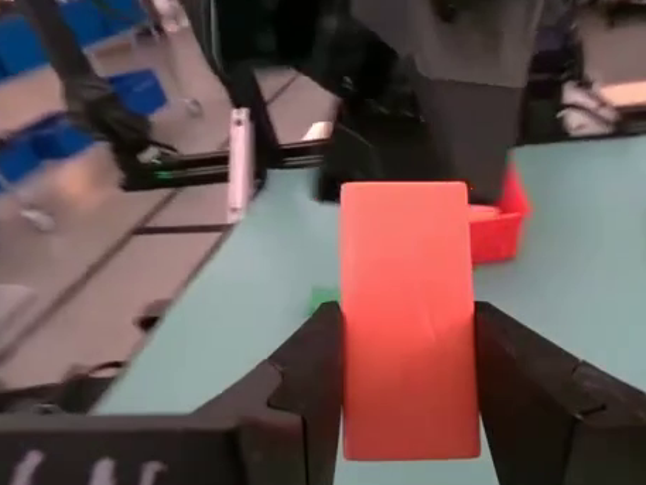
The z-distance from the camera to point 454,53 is 0.133 m.
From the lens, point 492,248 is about 0.377 m away.
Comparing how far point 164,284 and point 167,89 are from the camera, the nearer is point 164,284.
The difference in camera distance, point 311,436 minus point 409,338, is -0.030 m.
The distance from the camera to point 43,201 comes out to 3.210 m.
